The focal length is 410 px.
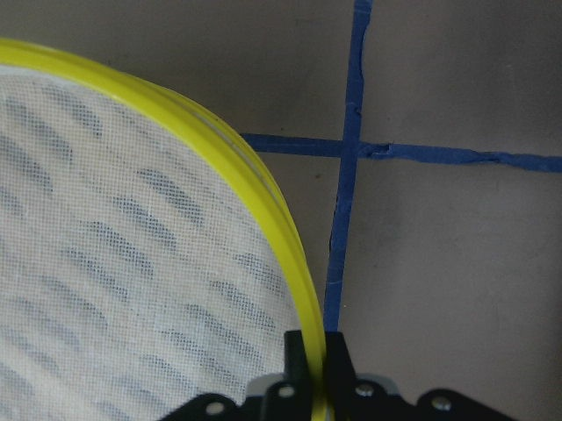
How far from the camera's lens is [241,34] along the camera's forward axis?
225 millimetres

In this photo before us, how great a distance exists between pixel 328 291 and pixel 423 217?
0.075 metres

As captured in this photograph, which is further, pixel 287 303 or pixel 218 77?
pixel 218 77

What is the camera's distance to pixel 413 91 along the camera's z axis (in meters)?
0.237

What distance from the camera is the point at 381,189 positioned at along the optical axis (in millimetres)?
247

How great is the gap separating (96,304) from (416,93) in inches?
7.85

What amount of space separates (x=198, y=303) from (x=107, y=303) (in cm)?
3.5

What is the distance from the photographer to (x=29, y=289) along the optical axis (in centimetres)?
15.7

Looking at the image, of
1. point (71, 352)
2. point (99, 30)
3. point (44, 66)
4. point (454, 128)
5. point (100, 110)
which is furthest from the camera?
point (454, 128)

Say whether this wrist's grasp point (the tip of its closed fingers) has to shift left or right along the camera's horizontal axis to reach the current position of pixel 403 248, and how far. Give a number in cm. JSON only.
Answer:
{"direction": "right", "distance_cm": 6.4}

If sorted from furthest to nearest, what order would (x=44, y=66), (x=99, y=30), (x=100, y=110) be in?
(x=99, y=30), (x=100, y=110), (x=44, y=66)

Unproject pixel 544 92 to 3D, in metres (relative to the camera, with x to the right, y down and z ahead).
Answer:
(0.155, -0.070, 0.241)

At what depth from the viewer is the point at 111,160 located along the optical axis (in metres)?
0.146

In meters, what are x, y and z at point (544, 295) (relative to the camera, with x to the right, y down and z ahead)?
(0.172, 0.056, 0.268)

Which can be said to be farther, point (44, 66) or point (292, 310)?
point (292, 310)

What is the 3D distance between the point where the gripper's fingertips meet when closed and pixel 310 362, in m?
0.023

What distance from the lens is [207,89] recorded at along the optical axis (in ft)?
0.754

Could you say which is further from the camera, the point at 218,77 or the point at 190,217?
the point at 218,77

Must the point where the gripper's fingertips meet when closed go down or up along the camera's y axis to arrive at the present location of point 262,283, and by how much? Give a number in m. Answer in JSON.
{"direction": "up", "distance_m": 0.030}

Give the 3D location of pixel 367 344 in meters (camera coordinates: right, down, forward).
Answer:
(0.055, 0.088, 0.267)

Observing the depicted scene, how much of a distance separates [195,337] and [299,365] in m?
0.049

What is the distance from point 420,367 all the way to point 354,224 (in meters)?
0.111

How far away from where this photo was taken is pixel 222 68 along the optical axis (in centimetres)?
22.8

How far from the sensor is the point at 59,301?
0.520 ft

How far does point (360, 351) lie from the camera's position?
268 mm

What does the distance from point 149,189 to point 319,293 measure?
5.66 inches

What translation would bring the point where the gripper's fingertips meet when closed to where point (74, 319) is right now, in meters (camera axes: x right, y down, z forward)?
(-0.094, -0.015, 0.000)
